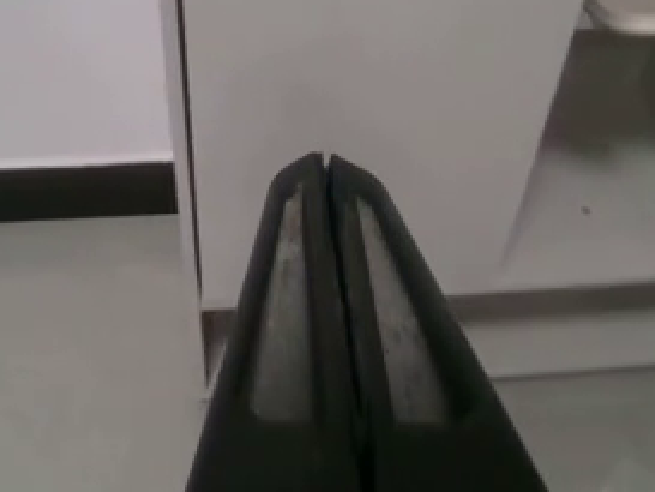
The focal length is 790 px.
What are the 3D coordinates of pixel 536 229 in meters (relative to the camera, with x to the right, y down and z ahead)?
(0.182, -0.015, 0.711)

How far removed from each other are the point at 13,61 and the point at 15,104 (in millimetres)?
49

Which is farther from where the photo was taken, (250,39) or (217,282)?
(217,282)

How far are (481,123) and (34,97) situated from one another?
1.514 ft

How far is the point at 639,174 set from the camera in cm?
77.0

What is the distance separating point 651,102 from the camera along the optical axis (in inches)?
33.29

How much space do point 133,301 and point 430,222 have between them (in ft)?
1.149

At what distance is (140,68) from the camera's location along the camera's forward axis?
0.758m

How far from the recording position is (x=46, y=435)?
0.686 meters

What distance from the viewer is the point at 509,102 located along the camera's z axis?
520 mm

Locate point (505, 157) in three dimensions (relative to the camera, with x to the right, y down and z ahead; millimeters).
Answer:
(121, -62, 554)

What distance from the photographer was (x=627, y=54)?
864 millimetres

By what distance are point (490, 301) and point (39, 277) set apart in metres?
0.455

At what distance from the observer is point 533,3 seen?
0.471m

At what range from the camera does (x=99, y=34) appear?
2.379ft

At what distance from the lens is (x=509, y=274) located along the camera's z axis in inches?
26.30

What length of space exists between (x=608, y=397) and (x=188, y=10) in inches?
21.75

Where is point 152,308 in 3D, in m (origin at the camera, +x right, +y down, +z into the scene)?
(-0.177, 0.063, 0.789)

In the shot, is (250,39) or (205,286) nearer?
(250,39)

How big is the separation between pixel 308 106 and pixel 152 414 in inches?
13.99
